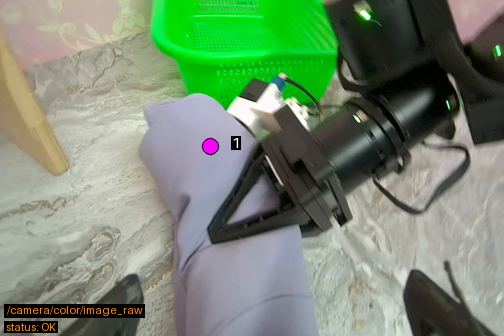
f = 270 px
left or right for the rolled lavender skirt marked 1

Left

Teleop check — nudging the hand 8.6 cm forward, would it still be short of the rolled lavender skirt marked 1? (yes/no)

Yes

